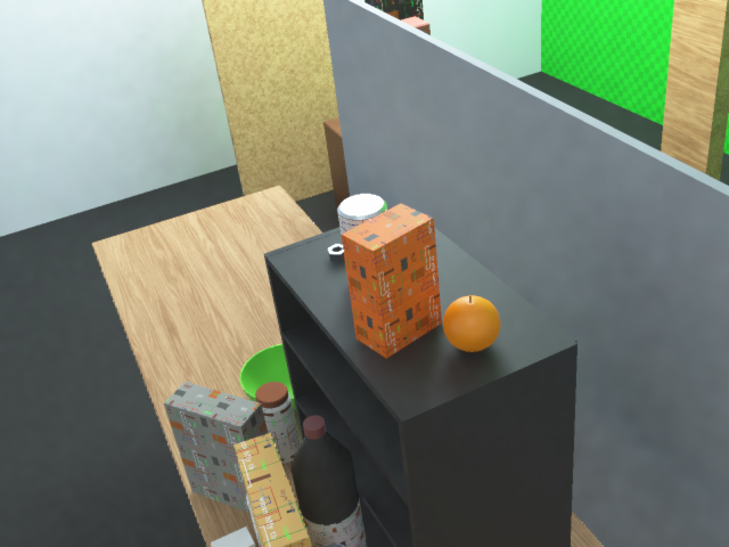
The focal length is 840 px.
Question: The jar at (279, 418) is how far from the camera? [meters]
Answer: Roughly 1.46 metres.

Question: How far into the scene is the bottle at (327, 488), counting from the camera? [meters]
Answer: Maybe 1.16 metres.

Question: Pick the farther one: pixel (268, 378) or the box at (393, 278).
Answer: pixel (268, 378)

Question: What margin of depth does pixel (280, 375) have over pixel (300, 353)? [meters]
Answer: by 0.41 metres

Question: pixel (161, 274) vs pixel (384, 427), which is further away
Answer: Pixel (161, 274) is more distant.

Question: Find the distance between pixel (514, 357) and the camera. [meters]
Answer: It's 1.02 metres away.

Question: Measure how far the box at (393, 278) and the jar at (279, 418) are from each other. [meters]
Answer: Roughly 0.55 metres.

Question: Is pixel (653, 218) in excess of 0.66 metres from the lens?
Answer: Yep.

